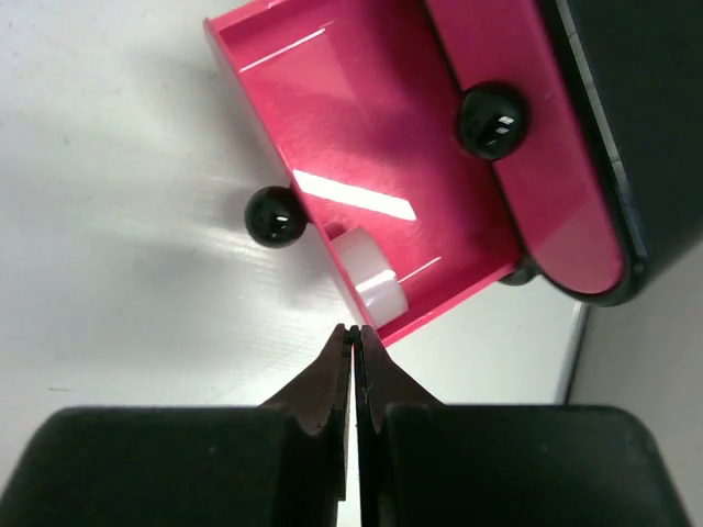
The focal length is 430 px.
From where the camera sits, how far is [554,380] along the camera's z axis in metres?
0.40

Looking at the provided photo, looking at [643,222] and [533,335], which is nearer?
[643,222]

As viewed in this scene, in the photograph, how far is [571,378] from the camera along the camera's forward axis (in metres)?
0.42

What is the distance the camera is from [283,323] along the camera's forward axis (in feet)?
0.99

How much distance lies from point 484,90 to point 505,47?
1.6cm

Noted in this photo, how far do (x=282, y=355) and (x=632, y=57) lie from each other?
0.831 ft

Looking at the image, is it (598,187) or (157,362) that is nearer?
(598,187)

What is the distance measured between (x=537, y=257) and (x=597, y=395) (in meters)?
0.30

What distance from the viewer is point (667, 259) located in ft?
0.56

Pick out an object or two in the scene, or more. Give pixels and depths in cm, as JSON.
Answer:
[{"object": "black ball knob", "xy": [276, 215], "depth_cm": 20.2}]

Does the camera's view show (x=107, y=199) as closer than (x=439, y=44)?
No

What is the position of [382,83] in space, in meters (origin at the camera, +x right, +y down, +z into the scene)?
(0.014, -0.097, 0.229)

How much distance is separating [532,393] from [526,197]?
25.9 centimetres

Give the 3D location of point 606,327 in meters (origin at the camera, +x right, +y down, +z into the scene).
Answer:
(0.251, 0.061, 0.429)

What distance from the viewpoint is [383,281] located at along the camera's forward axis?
0.20 m

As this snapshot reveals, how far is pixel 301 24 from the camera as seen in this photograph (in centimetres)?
20.8

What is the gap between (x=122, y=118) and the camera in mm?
252

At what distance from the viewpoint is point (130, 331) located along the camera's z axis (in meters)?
0.27
